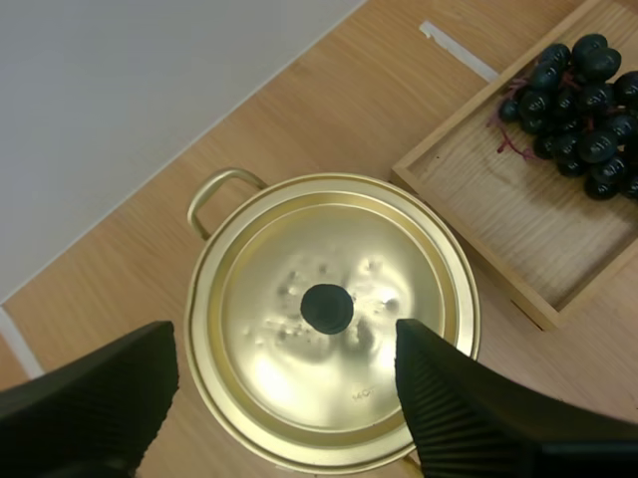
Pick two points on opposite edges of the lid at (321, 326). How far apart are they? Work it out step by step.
True size ≈ 17.1 cm
Endpoints: (242, 444), (409, 195)
Apparent size = √((409 - 242)² + (444 - 195)²) = 300 px
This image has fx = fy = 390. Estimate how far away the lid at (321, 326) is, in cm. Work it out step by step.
Distance from the camera = focal length · true size / apparent size = 390 · 17.1 / 300 = 22.2 cm
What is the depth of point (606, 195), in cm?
27.2
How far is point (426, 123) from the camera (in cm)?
32.8
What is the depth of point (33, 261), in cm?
32.2
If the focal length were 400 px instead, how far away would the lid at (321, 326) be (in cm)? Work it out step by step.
Distance from the camera = focal length · true size / apparent size = 400 · 17.1 / 300 = 22.8 cm
